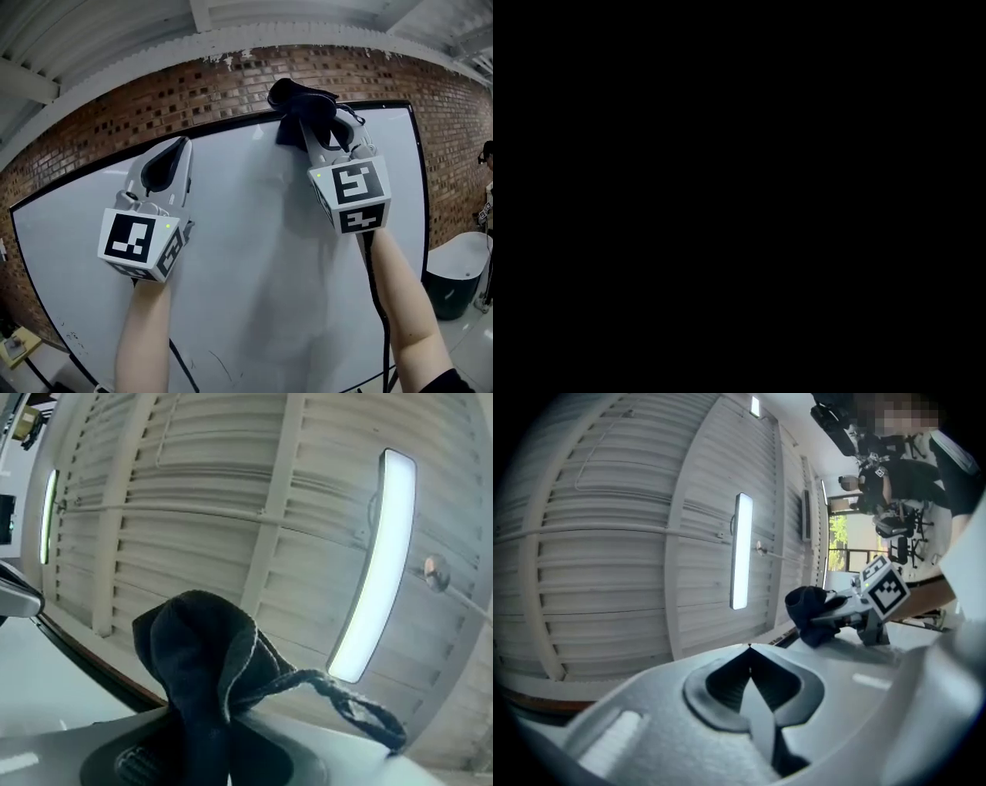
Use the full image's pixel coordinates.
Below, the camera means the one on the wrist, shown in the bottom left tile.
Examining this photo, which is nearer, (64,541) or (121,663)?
(121,663)

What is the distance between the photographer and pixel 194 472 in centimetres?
127.6

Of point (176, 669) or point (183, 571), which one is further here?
point (183, 571)

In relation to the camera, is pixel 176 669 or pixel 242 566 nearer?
pixel 176 669

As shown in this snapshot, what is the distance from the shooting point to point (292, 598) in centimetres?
119.6

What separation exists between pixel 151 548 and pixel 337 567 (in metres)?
1.40

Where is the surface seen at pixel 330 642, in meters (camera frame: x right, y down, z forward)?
(0.573, 0.335, 1.160)

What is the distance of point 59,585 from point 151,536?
189.0 cm

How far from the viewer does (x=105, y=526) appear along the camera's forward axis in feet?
4.26

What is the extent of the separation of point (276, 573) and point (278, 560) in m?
0.09

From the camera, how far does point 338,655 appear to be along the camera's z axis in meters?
0.77

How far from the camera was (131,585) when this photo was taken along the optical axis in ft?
4.77

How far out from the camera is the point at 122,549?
1.45m

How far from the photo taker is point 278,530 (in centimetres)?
101.1

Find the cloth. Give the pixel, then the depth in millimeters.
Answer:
(196, 692), 76 millimeters

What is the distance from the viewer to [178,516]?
132.2 cm

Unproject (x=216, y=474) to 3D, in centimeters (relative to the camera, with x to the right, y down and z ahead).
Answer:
(-18.9, -85.9, 124.6)

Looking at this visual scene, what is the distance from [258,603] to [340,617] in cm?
56.8
